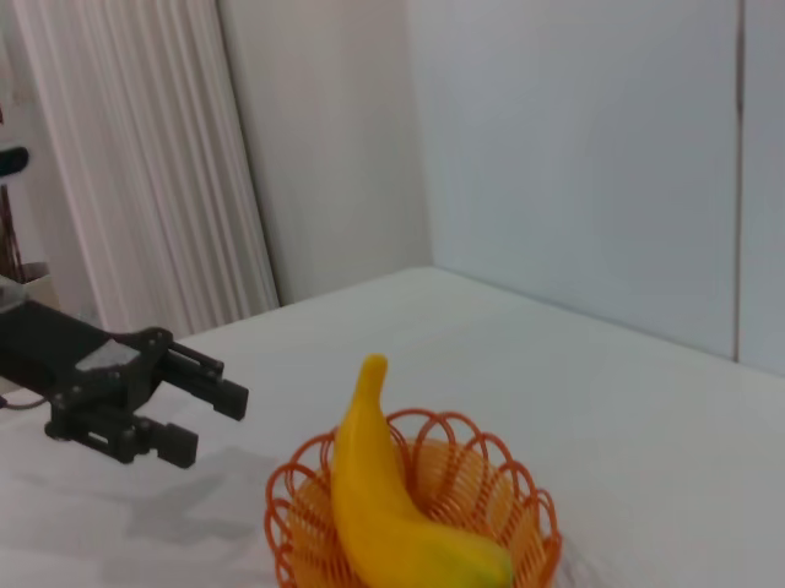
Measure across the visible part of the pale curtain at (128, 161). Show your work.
True size ≈ 30.2 cm
Endpoints: (62, 176), (242, 137)
Apparent size = √((242 - 62)² + (176 - 137)²) = 184 px
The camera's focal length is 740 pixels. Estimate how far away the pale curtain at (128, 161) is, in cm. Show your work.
Distance = focal length · true size / apparent size = 740 · 30.2 / 184 = 121.5 cm
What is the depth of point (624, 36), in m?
0.507
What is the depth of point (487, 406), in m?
0.498
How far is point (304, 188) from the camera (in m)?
1.143
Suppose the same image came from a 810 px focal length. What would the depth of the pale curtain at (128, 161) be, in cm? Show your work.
Distance = focal length · true size / apparent size = 810 · 30.2 / 184 = 132.9 cm
